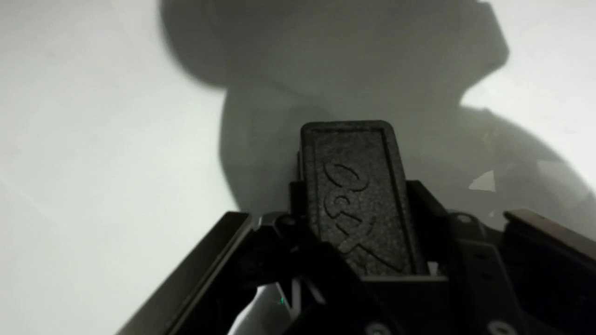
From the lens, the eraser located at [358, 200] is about 152 millimeters away.
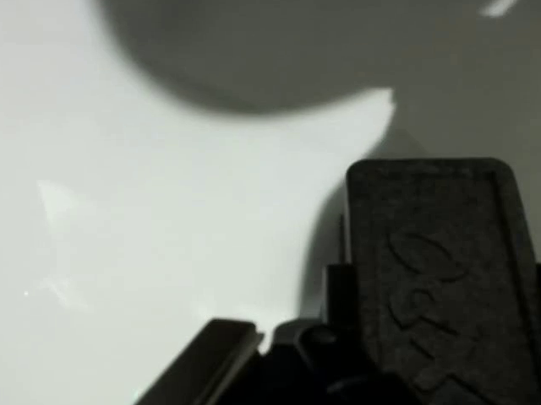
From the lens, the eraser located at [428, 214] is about 159 millimeters away.
